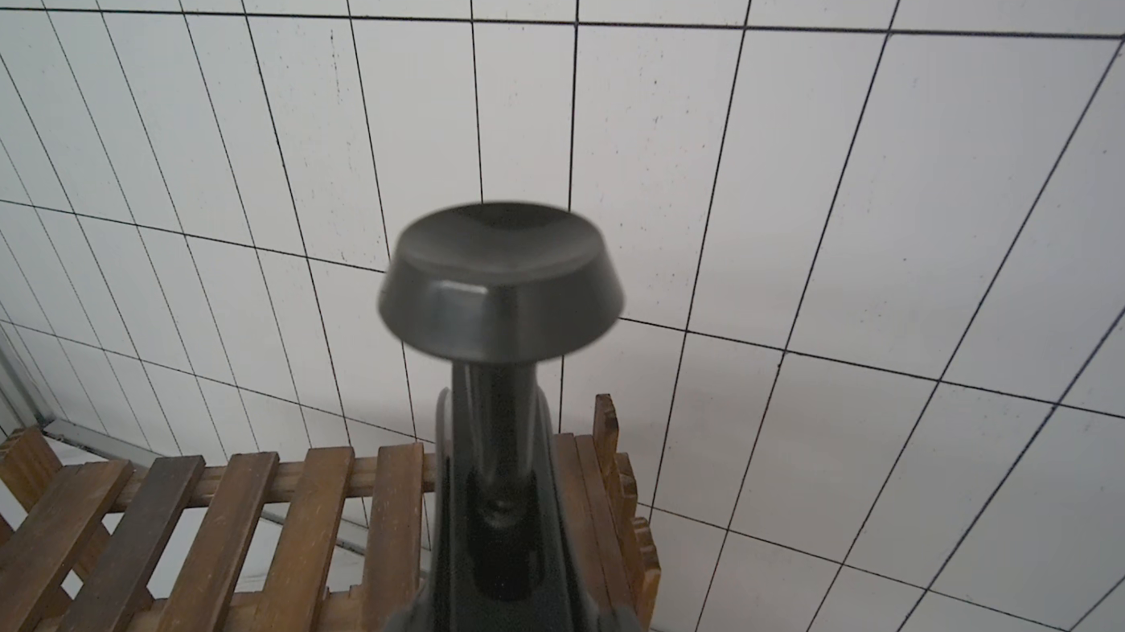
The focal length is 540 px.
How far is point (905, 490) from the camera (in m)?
0.34
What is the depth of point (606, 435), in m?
0.27
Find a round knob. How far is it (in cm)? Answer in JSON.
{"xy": [498, 283], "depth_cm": 7.2}
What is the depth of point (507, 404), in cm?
8.3
